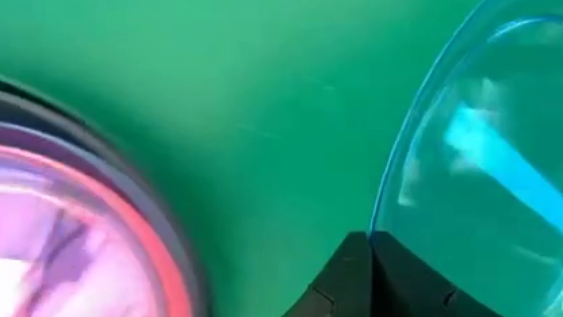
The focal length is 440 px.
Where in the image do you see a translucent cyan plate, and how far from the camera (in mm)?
[527, 138], 215 mm

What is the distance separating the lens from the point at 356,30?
0.212 m

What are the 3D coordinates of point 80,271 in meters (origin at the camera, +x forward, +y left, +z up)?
(0.187, 0.082, -0.047)

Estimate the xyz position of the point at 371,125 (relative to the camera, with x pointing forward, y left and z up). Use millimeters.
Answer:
(217, -45, 16)

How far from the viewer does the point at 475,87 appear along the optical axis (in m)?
0.212

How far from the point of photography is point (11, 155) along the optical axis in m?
0.178

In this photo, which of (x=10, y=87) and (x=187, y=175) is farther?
(x=187, y=175)

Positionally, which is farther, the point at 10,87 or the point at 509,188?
the point at 509,188

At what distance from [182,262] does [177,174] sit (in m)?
0.047

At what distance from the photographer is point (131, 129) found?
21.3 cm

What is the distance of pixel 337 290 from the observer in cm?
7.2

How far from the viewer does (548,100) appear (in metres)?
0.215

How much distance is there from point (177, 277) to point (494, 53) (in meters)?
0.182

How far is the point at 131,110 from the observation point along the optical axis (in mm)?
212

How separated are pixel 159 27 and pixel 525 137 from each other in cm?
18.7

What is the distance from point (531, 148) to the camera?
0.707ft

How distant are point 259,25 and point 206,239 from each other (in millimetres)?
106
